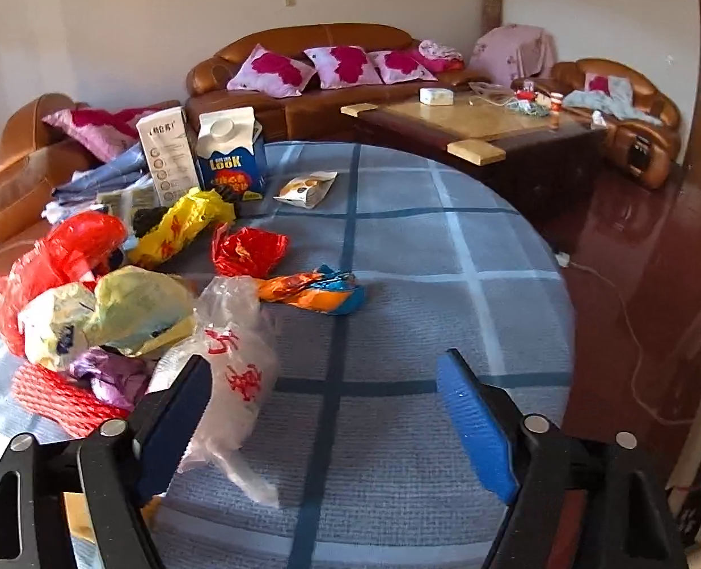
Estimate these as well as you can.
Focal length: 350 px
[request] Estimate the distance from the camera to pixel (576, 196). In millimetres, please.
[reply] 1503 mm
[request] Report the depth value at pixel (96, 394). In millimetres, please.
[reply] 160 mm
[request] camera distance: pixel (108, 435) less than pixel (555, 371)?
[reply] yes
[request] Let me know the depth of pixel (246, 325). In millimetres, please.
[reply] 193 mm
[request] Camera-to-pixel (215, 306) range, in millimetres?
[reply] 198 mm
[request] What's the z-distance of pixel (371, 85) from the camera, in millimetres?
[reply] 2088 mm
[request] distance between pixel (96, 394) and pixel (555, 371), in millimetres?
[reply] 284 mm
[request] Can you measure pixel (576, 196) to pixel (371, 85), in millimetres?
[reply] 1478 mm
